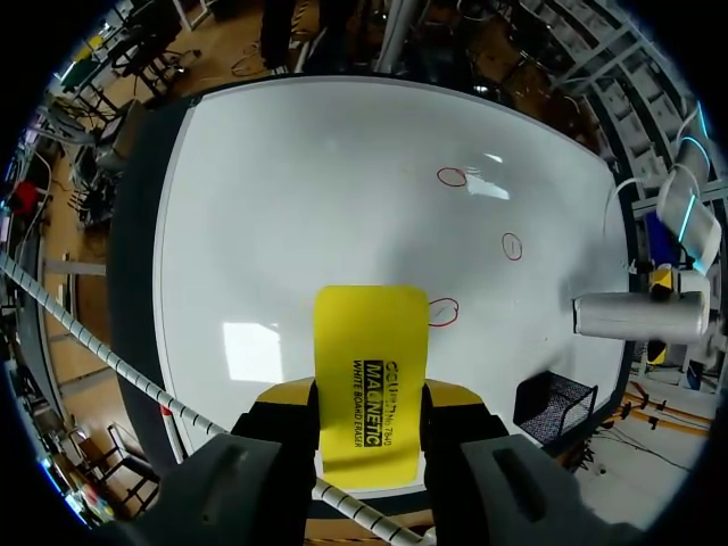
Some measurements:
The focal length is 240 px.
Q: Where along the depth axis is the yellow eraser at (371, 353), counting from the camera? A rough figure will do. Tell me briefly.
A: About 10 cm.
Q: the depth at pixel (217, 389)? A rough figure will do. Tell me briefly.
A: Approximately 22 cm.
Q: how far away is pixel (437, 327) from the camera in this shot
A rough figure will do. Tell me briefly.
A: Pixel (437, 327) sits about 25 cm away.
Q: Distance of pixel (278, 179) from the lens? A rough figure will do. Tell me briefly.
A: Estimated at 23 cm.
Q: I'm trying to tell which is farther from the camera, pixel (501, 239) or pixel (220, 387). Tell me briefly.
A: pixel (501, 239)
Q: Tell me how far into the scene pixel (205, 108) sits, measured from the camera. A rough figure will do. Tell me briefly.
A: 22 cm, roughly.
